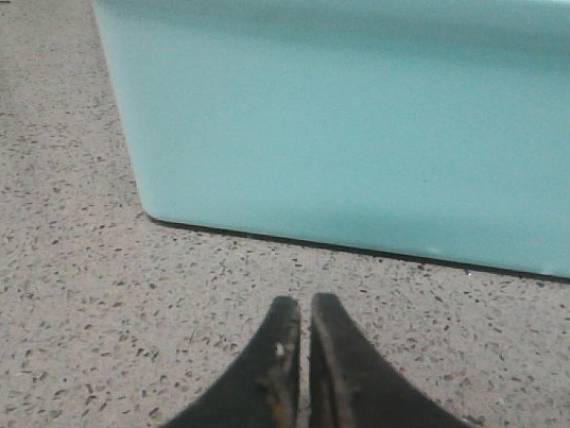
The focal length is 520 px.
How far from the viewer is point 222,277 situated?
0.196 metres

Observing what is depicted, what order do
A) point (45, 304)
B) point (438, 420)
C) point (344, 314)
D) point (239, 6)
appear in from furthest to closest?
point (45, 304)
point (239, 6)
point (344, 314)
point (438, 420)

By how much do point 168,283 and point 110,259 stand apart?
2.7 centimetres

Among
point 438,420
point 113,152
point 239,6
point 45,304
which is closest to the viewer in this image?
point 438,420

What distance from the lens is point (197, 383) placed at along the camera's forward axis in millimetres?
159

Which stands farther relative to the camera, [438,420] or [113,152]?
[113,152]

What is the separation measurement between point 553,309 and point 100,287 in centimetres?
16.4

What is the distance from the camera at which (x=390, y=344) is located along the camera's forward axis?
0.569 ft

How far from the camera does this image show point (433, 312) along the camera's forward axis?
18.6cm

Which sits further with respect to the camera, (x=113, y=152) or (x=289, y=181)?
(x=113, y=152)

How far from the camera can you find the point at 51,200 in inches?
9.14

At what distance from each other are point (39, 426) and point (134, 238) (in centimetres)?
8.2

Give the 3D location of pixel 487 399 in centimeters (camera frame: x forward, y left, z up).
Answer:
(15.8, -6.1, -5.6)

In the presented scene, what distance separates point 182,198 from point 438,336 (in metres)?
0.107

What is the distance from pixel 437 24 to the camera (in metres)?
0.146

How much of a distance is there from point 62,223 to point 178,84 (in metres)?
0.087

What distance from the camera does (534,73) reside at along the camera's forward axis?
0.493 feet

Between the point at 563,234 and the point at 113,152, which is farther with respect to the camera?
the point at 113,152

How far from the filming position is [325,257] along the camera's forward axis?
207 millimetres

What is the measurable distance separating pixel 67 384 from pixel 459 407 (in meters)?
0.116

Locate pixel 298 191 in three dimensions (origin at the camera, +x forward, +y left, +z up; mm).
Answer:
(191, -5, 8)

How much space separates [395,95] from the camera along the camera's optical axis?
162 mm

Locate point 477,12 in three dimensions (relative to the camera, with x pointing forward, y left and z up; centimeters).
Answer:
(14.2, -5.3, 5.5)
